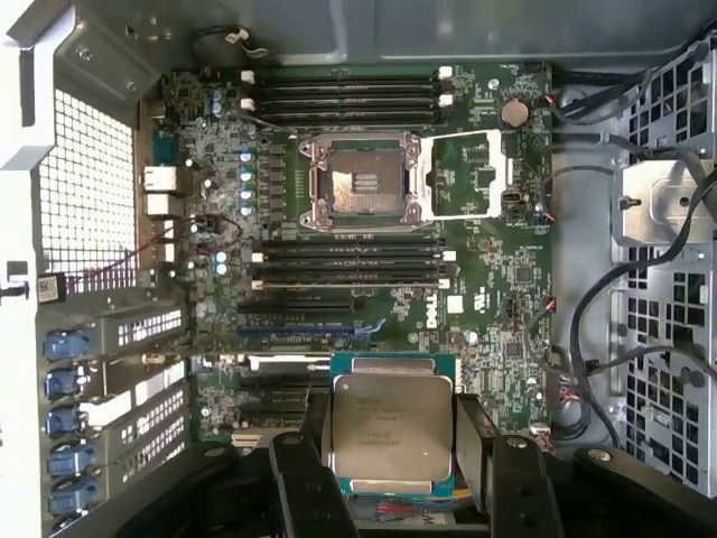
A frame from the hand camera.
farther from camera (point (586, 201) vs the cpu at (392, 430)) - point (586, 201)
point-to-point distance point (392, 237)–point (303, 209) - 7.3 cm
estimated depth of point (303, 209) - 34.5 cm
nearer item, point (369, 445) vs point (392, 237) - point (369, 445)
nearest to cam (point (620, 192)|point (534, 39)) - point (620, 192)
